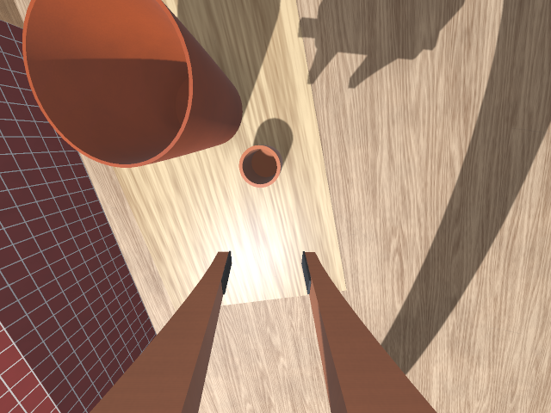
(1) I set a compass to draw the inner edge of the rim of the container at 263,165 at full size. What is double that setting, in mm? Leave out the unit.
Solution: 35
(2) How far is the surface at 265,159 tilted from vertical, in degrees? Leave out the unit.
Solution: 90
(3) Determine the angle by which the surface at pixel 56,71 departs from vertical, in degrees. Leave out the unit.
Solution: 3
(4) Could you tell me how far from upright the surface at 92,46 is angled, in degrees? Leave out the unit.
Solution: 3
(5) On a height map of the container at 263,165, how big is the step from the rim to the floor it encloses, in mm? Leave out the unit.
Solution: 38
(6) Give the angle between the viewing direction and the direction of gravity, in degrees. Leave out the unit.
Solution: 18
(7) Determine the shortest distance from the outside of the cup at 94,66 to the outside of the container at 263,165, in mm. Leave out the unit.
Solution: 23
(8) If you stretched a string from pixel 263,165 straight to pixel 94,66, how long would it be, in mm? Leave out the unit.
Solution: 158
